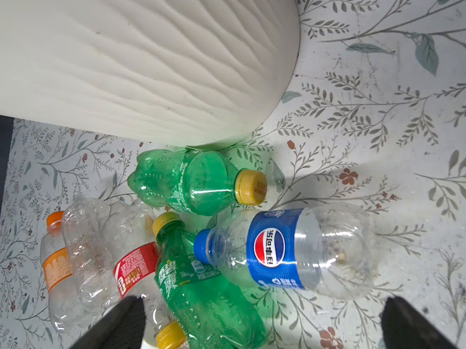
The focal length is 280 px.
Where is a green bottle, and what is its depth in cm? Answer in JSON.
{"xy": [199, 180], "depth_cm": 26.1}
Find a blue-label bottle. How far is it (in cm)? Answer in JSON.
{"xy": [294, 250], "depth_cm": 19.5}
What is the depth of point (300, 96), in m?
0.282
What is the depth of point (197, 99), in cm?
21.5
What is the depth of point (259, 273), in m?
0.211
